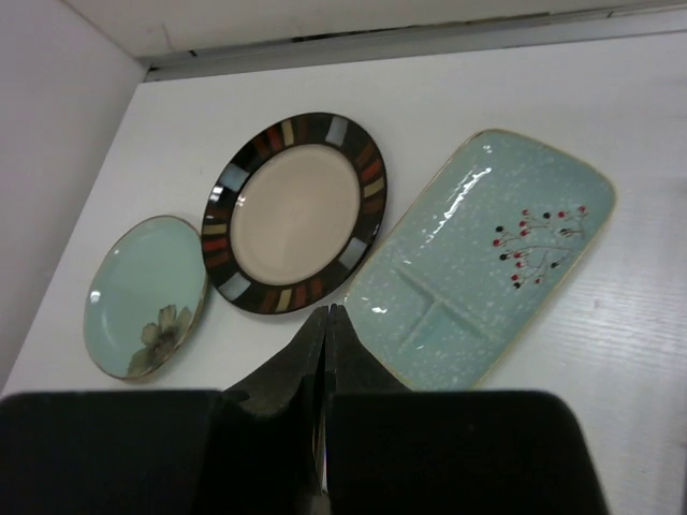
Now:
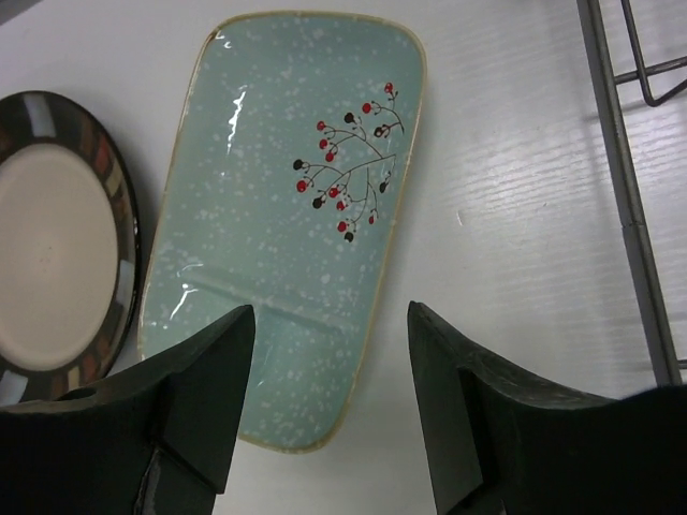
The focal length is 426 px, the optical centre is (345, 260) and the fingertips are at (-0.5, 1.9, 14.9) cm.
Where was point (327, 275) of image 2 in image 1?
[492, 302]
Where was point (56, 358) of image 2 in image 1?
[275, 279]
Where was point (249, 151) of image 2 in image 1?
[469, 208]
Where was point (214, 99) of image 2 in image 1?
[461, 169]
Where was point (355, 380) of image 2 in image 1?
[489, 370]
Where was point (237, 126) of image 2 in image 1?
[468, 190]
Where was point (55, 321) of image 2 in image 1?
[283, 256]
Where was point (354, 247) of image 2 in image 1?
[518, 292]
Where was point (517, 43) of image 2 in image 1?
[678, 216]
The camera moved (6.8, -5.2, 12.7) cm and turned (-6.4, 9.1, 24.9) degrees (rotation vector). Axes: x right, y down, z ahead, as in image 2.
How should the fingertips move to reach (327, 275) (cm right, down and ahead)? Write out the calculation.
In image 1: (492, 302)
Lens distortion: small
Without the rotation = (492, 302) rotated by (6.4, -9.1, -24.9) degrees = (416, 206)
Parallax in x = 416 − 327 = 89 px
Pixels from centre = 416 − 345 = 71 px
Depth = (focal length × move right − pixels from centre × move ahead) ÷ parallax = (426 × 6.8 − 71 × 12.7) ÷ 89 = (2896.8 − 901.7) ÷ 89 = 1995.1 ÷ 89 = 22.4 cm
Right of the camera = (x − centre x) × depth ÷ focal length = (327 − 345) × 22.4 ÷ 426 = -0.9 cm
Down from the camera = (y − centre y) × depth ÷ focal length = (275 − 260) × 22.4 ÷ 426 = 0.8 cm
Offset = (right, down, depth) − fingertips = (-0.9, 0.8, 22.4) − (-0.5, 1.9, 14.9) = (-0.4, -1.1, 7.5) cm
Is that point where the fingertips would close? no
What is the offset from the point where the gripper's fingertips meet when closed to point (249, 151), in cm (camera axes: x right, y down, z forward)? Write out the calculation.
In image 1: (469, 208)
Lens distortion: small
Without the rotation = (469, 208) rotated by (6.4, -9.1, -24.9) degrees = (359, 129)
Parallax in x = 359 − 249 = 110 px
Pixels from centre = 359 − 345 = 14 px
Depth = (focal length × move right − pixels from centre × move ahead) ÷ parallax = (426 × 6.8 − 14 × 12.7) ÷ 110 = (2896.8 − 177.8) ÷ 110 = 2719 ÷ 110 = 24.7 cm
Right of the camera = (x − centre x) × depth ÷ focal length = (249 − 345) × 24.7 ÷ 426 = -5.6 cm
Down from the camera = (y − centre y) × depth ÷ focal length = (151 − 260) × 24.7 ÷ 426 = -6.3 cm
Offset = (right, down, depth) − fingertips = (-5.6, -6.3, 24.7) − (-0.5, 1.9, 14.9) = (-5.1, -8.2, 9.8) cm
Is that point where the fingertips would close? no
